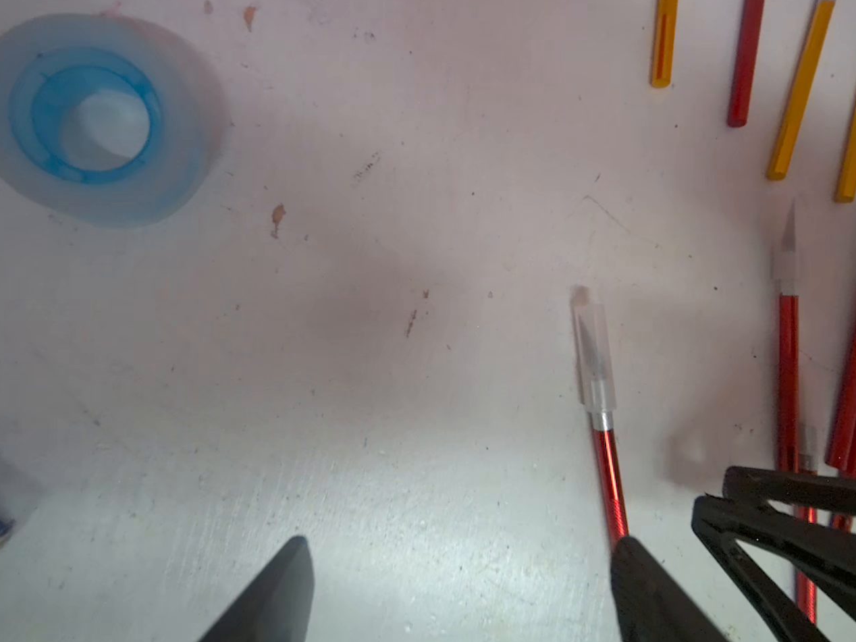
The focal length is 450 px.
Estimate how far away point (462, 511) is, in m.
0.168
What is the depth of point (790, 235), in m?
0.218
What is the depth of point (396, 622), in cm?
16.0
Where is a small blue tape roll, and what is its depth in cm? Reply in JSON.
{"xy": [86, 111], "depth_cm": 13.3}
